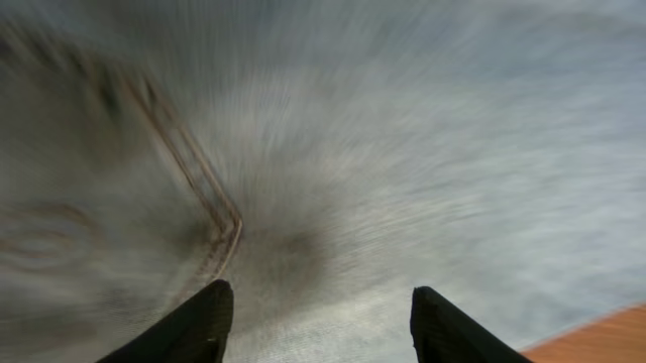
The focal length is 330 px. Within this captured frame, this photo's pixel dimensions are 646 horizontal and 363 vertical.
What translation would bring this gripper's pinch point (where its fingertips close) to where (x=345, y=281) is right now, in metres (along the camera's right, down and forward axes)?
(0.013, 0.020, 0.081)

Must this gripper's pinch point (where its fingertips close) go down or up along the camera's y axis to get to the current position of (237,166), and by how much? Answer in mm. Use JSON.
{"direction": "up", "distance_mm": 40}

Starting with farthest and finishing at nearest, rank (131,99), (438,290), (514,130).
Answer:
1. (438,290)
2. (514,130)
3. (131,99)

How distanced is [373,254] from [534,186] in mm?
104

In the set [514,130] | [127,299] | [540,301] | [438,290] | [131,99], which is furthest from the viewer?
[540,301]

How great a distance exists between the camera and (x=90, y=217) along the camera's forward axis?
0.131m

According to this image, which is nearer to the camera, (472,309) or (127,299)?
(127,299)

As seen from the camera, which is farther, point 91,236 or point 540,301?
point 540,301

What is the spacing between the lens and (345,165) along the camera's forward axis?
0.153 m

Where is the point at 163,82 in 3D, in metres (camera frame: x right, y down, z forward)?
(-0.060, -0.038, 0.122)

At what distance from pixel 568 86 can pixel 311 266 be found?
16.6cm

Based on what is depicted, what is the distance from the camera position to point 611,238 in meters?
0.225

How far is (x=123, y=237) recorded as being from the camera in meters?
0.137

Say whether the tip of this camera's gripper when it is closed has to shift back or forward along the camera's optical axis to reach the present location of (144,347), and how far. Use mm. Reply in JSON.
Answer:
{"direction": "back", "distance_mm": 37}

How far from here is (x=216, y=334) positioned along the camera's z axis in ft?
0.275

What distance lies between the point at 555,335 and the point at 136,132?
0.308 metres

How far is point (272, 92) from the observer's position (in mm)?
134

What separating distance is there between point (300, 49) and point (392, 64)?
41 millimetres

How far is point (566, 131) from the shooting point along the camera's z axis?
18.2 cm

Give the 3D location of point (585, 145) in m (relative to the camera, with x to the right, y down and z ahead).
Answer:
(0.153, -0.022, 0.190)

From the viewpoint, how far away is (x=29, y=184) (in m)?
0.122

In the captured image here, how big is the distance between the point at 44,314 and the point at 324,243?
0.125m

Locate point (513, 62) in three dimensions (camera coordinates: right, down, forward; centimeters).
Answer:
(9.2, -5.9, 15.9)

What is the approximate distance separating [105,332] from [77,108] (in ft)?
0.334

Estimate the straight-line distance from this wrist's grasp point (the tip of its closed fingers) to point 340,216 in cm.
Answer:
6.9

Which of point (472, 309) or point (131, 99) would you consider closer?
point (131, 99)

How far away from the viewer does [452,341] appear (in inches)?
2.64
